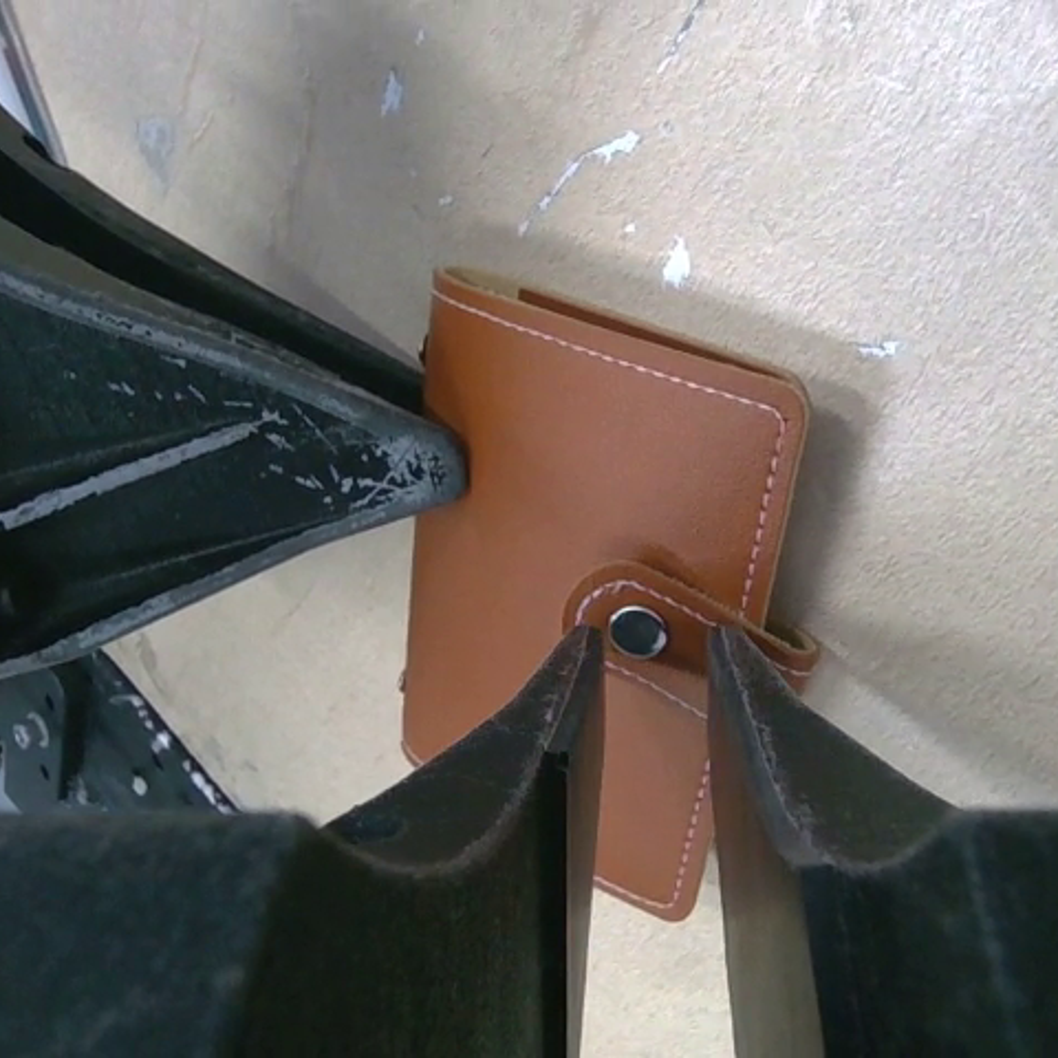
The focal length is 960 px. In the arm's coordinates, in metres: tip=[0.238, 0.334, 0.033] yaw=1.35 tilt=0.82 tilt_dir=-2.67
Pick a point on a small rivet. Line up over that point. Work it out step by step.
Small rivet: at (635, 629)
Spot straight below the gripper: (670, 633)
Gap right in the image ≈ -0.006 m
Gap up in the image ≈ 0.000 m
Image right, in the arm's axes = (cos(yaw), sin(yaw)) = (cos(1.35), sin(1.35)) = (0.219, 0.976)
Image up, in the arm's axes = (-sin(yaw), cos(yaw)) = (-0.976, 0.219)
Move = gap right × image right + gap up × image up = -0.006 × (0.219, 0.976) + 0.000 × (-0.976, 0.219) = (-0.001, -0.006) m
New position = tip + move = (0.238, 0.334) + (-0.001, -0.006) = (0.237, 0.328) m
Distance to move = √((-0.001)² + (-0.006)²) = 0.006 m
Lined up already (within 0.02 m)? 0.006 < 0.02, so yes
